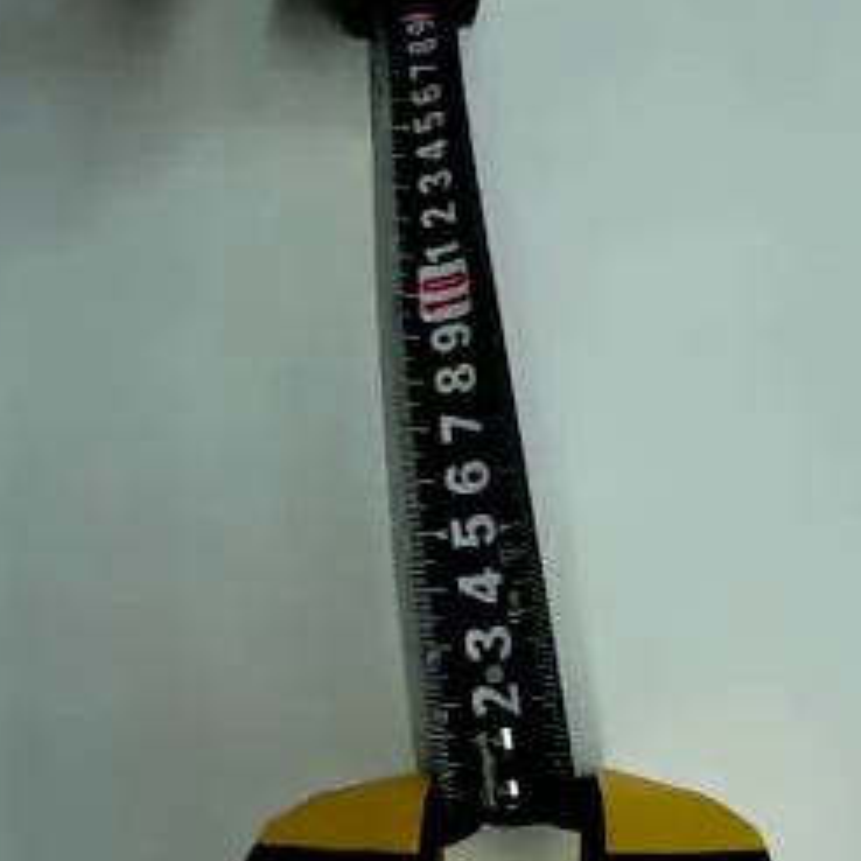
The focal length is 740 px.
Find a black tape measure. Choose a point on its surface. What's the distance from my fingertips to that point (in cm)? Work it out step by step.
Where the fingertips would meet: pixel (533, 744), depth ~ 12.5 cm
Black tape measure: pixel (498, 757), depth ~ 10.9 cm
Ahead = object depth - fingertip depth = 10.9 - 12.5 = -1.6 cm
Right of the fingertips ~ -0.6 cm
Down from the fingertips ~ -0.5 cm
Total distance = sqrt(ahead**2 + right**2 + down**2) = sqrt((-1.6)**2 + (-0.6)**2 + (-0.5)**2) = 1.8 cm
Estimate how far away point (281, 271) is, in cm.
17.1
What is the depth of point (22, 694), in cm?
13.2
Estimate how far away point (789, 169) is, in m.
0.18
